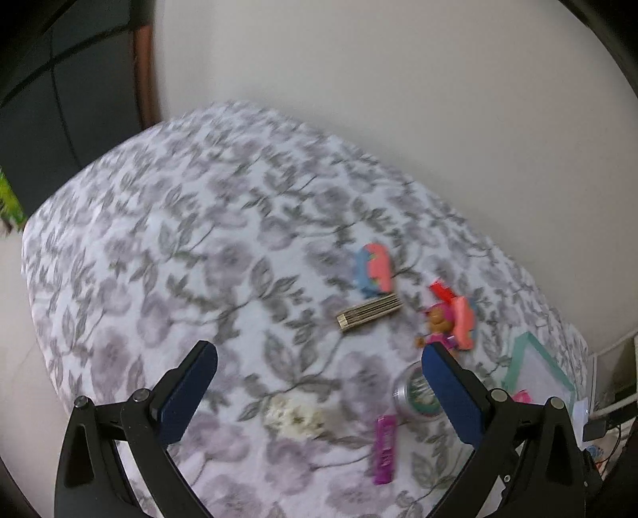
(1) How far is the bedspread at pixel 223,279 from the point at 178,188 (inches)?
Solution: 7.8 inches
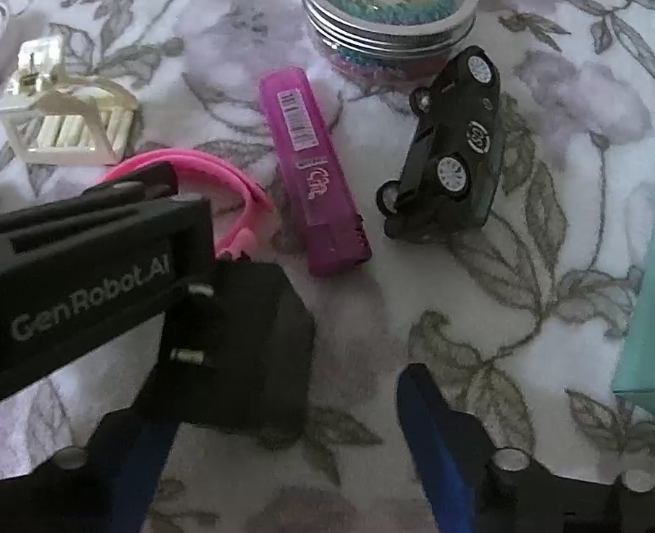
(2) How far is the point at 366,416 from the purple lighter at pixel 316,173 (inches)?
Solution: 3.1 inches
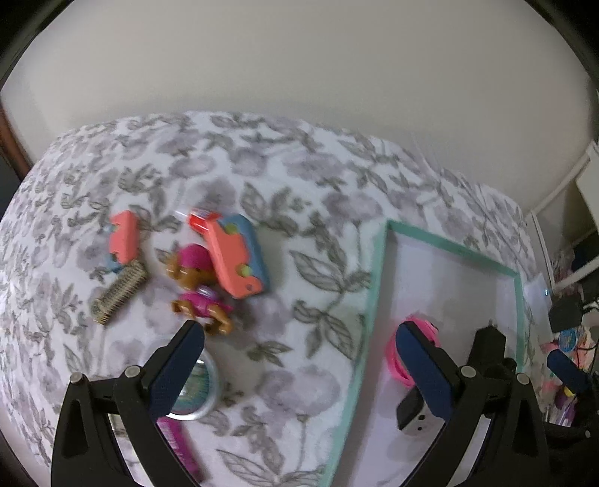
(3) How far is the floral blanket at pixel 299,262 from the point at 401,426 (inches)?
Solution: 7.0 inches
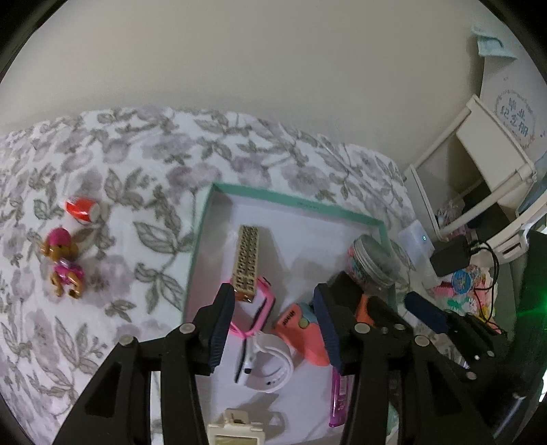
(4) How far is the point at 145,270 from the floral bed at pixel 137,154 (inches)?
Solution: 6.7 inches
